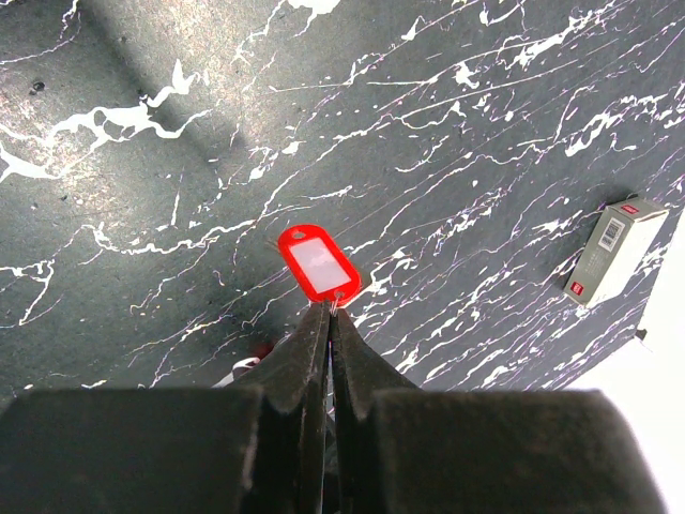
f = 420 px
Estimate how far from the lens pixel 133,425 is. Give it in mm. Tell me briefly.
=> The distance between the lens and pixel 133,425 is 32 mm.
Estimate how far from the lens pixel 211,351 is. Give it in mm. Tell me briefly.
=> The distance between the lens and pixel 211,351 is 277 mm.
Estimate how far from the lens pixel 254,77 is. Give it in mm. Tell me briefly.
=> The distance between the lens and pixel 254,77 is 188 mm.
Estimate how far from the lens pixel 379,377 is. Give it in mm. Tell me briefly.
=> The distance between the lens and pixel 379,377 is 83 mm.
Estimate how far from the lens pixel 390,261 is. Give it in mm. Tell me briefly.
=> The distance between the lens and pixel 390,261 is 306 mm.
